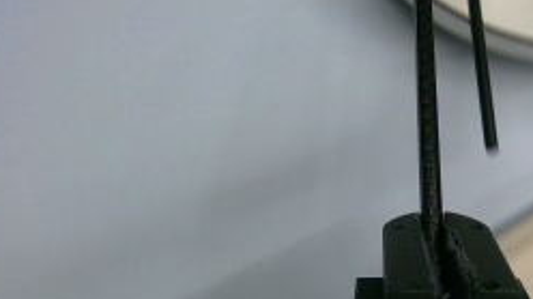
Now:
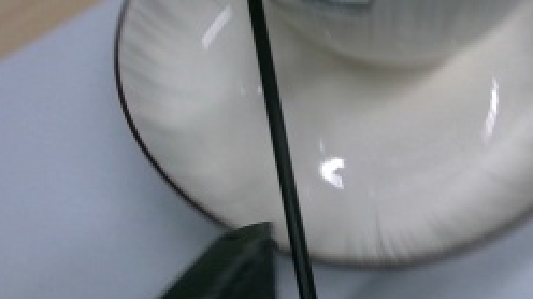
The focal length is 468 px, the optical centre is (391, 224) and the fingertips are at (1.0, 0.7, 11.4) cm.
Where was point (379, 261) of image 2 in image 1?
[531, 35]
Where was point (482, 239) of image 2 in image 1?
out of view
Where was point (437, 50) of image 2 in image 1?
out of view
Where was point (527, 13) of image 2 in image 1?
out of view
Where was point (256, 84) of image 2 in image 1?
out of view
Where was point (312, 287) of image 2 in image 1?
[483, 45]
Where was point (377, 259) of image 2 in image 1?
[529, 34]
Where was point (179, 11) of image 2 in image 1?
out of view
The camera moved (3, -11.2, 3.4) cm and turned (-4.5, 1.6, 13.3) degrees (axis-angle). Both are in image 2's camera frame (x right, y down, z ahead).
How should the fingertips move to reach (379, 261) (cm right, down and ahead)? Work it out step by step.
In image 1: (531, 35)
Lens distortion: small
Without the rotation = (531, 35) rotated by (4.5, -1.6, -13.3) degrees = (469, -34)
Disparity in y = -34 - 261 = -295 px
Pixels from centre = -34 - 224 = -258 px
Depth = (focal length · move down - pixels from centre · move ahead) / disparity = (468 · (-11.2) - (-258) · 3.4) / (-295) = (-5241.6 - (-877.2)) / (-295) = -4364.4 / (-295) = 14.8 cm
Right of the camera = (x - centre x) · depth / focal length = (379 - 391) · 14.8 / 468 = -0.4 cm
Down from the camera = (y - centre y) · depth / focal length = (261 - 224) · 14.8 / 468 = 1.2 cm
From the fingertips = (right, down, depth) - fingertips = (-0.4, 1.2, 14.8) - (1.0, 0.7, 11.4) = (-1.4, 0.5, 3.4) cm
Is that point where the fingertips would close? no
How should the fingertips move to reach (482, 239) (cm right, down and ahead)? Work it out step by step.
In image 1: out of view, so can't triangulate
Estimated depth ≈ 15.0 cm
Right of the camera = (x - centre x) · depth / focal length = (482 - 391) · 15.0 / 468 = 2.9 cm
Down from the camera = (y - centre y) · depth / focal length = (239 - 224) · 15.0 / 468 = 0.5 cm
From the fingertips = (right, down, depth) - fingertips = (2.9, 0.5, 15.0) - (1.0, 0.7, 11.4) = (1.9, -0.2, 3.6) cm
Is that point where the fingertips would close? no
